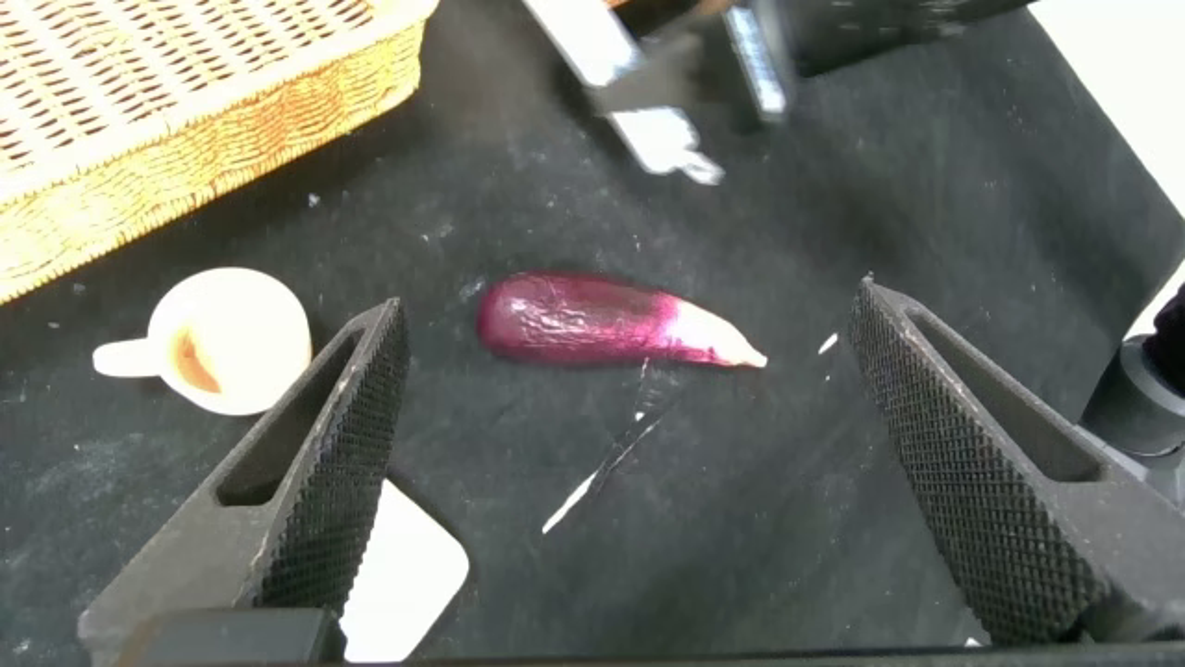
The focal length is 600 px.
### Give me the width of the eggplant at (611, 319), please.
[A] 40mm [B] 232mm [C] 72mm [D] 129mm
A

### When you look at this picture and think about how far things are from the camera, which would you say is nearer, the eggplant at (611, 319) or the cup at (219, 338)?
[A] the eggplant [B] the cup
B

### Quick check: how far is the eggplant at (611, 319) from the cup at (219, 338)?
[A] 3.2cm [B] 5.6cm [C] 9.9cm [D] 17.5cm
D

